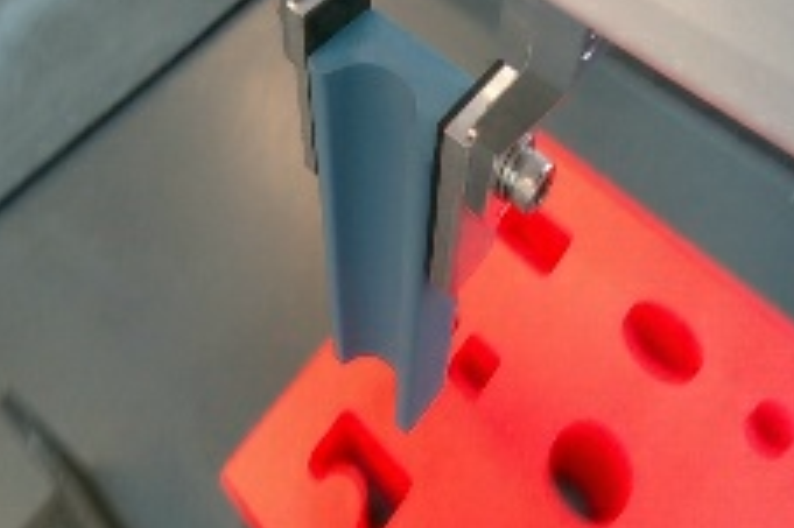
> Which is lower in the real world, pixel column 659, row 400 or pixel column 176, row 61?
pixel column 176, row 61
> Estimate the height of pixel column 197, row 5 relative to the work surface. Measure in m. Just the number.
0.016
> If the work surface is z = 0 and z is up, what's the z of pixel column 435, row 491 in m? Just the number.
0.049
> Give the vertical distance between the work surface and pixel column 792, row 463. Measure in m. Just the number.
0.048
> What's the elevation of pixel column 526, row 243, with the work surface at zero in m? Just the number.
0.025
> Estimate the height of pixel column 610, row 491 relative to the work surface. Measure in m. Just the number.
0.029
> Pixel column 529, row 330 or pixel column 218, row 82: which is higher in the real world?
pixel column 529, row 330
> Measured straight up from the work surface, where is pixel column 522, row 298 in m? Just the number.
0.048
